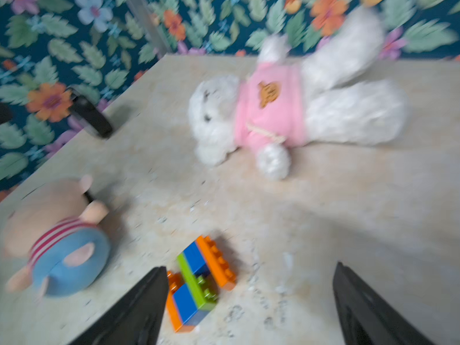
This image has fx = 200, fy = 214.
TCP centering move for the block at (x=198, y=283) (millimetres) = 49 left and 110 down
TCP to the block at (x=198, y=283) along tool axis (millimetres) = 72
